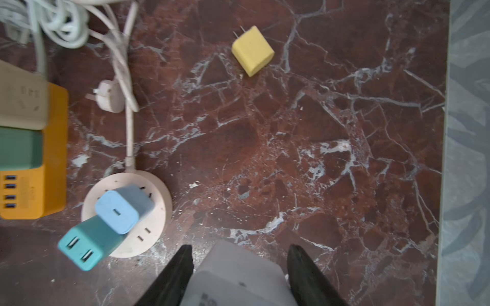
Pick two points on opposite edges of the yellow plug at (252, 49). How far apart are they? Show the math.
Physical size ≈ 4.4 cm
Edge pixels: (238, 60), (266, 40)
Size in pixels = √((266 - 238)² + (60 - 40)²) = 34 px
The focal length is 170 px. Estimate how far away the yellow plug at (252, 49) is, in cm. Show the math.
Depth = focal length × physical size / size in pixels = 170 × 4.4 / 34 = 22.0 cm
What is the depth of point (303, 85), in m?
0.265
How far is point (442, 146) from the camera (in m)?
0.285
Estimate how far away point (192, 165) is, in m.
0.252
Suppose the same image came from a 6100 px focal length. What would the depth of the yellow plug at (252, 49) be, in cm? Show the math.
Depth = focal length × physical size / size in pixels = 6100 × 4.4 / 34 = 789.4 cm
